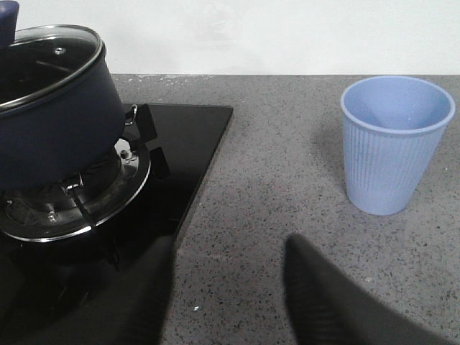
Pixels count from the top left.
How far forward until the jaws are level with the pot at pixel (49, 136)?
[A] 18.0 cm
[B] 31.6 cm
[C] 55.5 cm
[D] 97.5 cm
[A]
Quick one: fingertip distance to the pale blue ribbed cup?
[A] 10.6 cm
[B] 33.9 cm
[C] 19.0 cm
[C]
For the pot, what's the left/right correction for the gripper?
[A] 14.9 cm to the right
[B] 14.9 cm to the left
[B]
